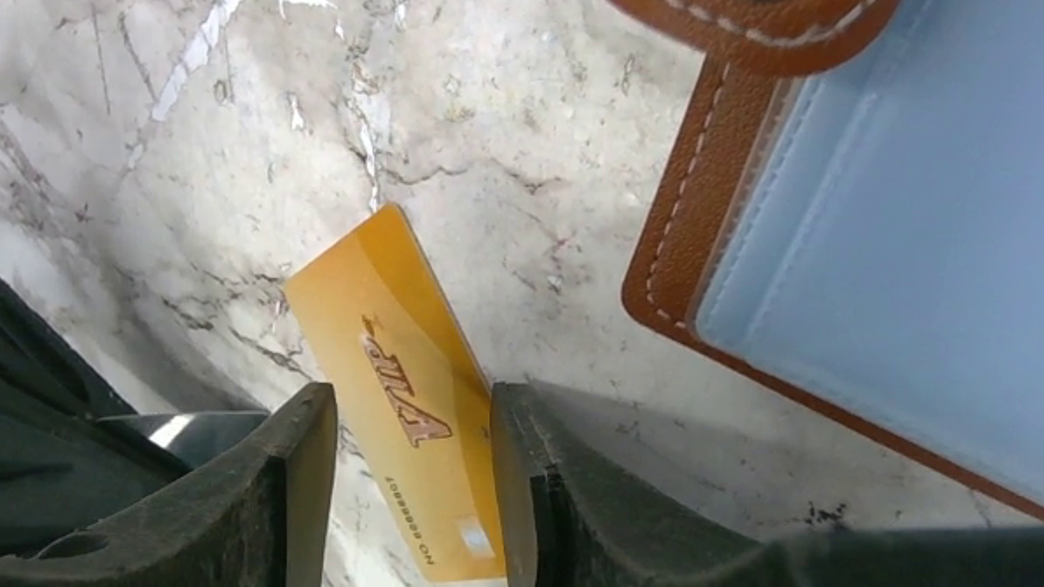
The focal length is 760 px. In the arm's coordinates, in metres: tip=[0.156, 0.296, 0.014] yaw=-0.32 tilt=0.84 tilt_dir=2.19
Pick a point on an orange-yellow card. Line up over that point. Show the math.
Orange-yellow card: at (368, 301)
Where the gripper would land: (467, 370)
Offset right in the picture ~ -0.031 m
Offset up in the picture ~ 0.007 m
Picture right, in the arm's axes = (cos(yaw), sin(yaw)) = (cos(-0.32), sin(-0.32)) = (0.949, -0.315)
Picture up, in the arm's axes = (-sin(yaw), cos(yaw)) = (0.315, 0.949)
Move = offset right * picture right + offset up * picture up = -0.031 * (0.949, -0.315) + 0.007 * (0.315, 0.949) = (-0.027, 0.016) m
New position = tip + move = (0.156, 0.296) + (-0.027, 0.016) = (0.129, 0.312) m
Length of the move = sqrt((-0.027)**2 + 0.016**2) = 0.031 m
Lined up before the move (within 0.02 m)? 0.031 >= 0.02, so no
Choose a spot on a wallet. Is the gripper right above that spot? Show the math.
Wallet: at (913, 252)
Where the gripper would land: (467, 370)
Offset right in the picture ~ 0.077 m
Offset up in the picture ~ 0.051 m
Picture right, in the arm's axes = (cos(yaw), sin(yaw)) = (cos(-0.32), sin(-0.32)) = (0.949, -0.315)
Picture up, in the arm's axes = (-sin(yaw), cos(yaw)) = (0.315, 0.949)
Move = offset right * picture right + offset up * picture up = 0.077 * (0.949, -0.315) + 0.051 * (0.315, 0.949) = (0.089, 0.024) m
New position = tip + move = (0.156, 0.296) + (0.089, 0.024) = (0.245, 0.320) m
Length of the move = sqrt(0.089**2 + 0.024**2) = 0.092 m
Lined up (within 0.02 m)? 0.092 >= 0.02, so no
